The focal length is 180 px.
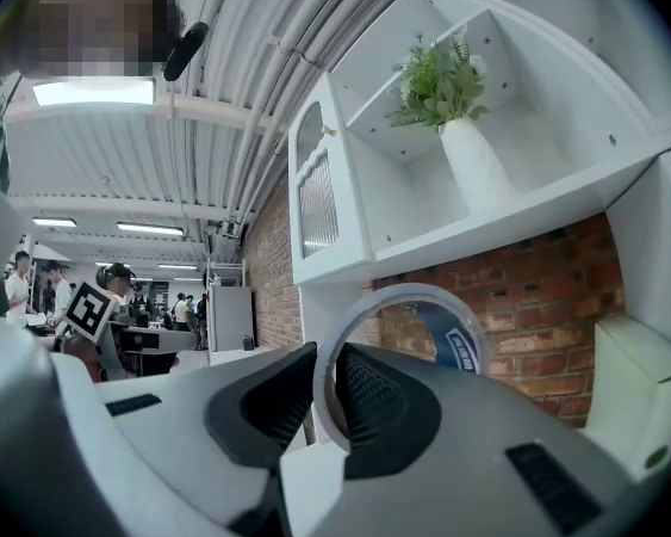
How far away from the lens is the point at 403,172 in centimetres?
47.4

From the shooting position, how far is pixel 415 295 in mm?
98

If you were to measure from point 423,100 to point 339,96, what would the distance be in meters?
0.318

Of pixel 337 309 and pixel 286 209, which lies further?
pixel 286 209

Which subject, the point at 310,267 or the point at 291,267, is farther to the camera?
the point at 291,267

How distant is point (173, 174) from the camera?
1.697 meters

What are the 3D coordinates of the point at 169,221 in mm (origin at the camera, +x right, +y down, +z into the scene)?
(-3071, -833, 2509)

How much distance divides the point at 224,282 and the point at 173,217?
156.4 centimetres

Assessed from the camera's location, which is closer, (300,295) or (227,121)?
(300,295)

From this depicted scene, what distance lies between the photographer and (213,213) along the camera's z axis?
2647 millimetres

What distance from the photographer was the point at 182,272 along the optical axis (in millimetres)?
3863

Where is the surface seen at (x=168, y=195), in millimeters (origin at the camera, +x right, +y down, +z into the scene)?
(-2600, -1110, 2017)

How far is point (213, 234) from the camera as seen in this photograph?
10.462ft

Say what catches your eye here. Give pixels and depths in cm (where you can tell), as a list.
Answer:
- plant (439,78)
- white vase (473,161): 20.3 cm

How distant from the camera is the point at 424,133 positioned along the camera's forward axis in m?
0.358

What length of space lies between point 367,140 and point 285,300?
134.5cm

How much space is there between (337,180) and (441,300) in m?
0.329

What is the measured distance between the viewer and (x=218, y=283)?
218.2 centimetres
